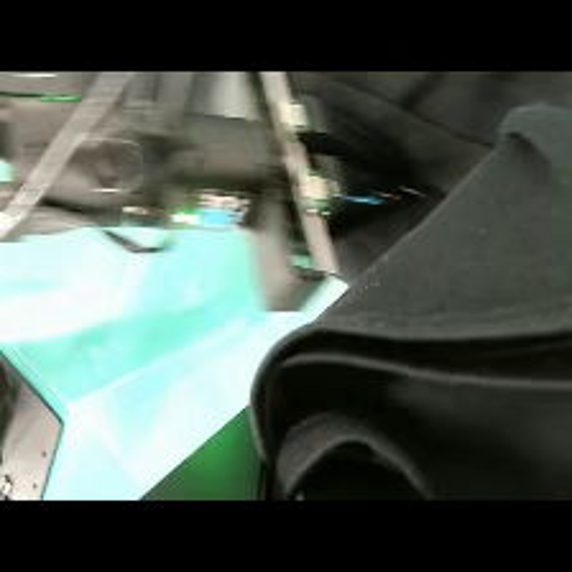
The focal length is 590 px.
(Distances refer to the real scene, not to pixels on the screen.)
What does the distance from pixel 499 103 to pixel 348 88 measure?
0.296ft

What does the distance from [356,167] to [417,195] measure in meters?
0.044

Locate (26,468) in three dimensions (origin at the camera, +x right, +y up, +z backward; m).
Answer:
(-0.270, -0.184, -0.715)

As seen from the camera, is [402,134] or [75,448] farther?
[75,448]

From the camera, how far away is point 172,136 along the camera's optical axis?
0.421 m

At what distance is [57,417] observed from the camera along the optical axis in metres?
0.655

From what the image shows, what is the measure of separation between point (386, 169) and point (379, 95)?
43 millimetres

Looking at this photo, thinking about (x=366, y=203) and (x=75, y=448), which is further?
(x=75, y=448)

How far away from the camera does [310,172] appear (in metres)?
0.384

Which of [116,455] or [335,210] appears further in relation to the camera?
[116,455]

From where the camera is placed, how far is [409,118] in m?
0.340

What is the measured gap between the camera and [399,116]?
34.3cm

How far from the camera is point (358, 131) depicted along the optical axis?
0.361 m

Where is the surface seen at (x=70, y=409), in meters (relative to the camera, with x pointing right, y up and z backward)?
(-0.194, -0.100, -0.637)

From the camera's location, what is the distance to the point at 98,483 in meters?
0.635

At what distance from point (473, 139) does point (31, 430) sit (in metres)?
0.578

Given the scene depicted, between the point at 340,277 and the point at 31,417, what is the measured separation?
1.501ft

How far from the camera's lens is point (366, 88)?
350mm

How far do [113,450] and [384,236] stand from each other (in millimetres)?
378

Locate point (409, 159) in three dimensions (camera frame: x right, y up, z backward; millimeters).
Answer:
(95, 93, -345)

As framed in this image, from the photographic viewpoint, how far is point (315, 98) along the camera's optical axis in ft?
1.219
